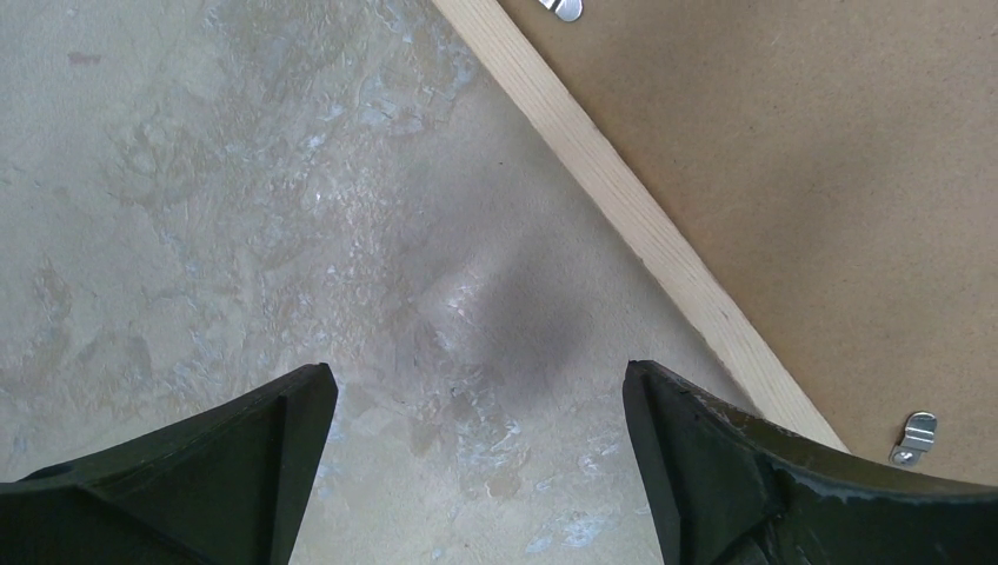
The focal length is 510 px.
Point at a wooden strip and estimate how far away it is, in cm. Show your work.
Pixel: (559, 112)
Edges: (624, 238), (661, 209)
Size in the image = √((661 − 624)² + (238 − 209)²) = 47 px
Actual size ≈ 1.4 cm
Distance = focal length × actual size ÷ size in the image = 510 × 1.4 ÷ 47 = 15.2 cm
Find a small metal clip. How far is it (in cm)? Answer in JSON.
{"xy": [912, 446], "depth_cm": 16.9}
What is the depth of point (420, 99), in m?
0.17
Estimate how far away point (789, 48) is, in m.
0.15
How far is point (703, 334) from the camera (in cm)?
16.5
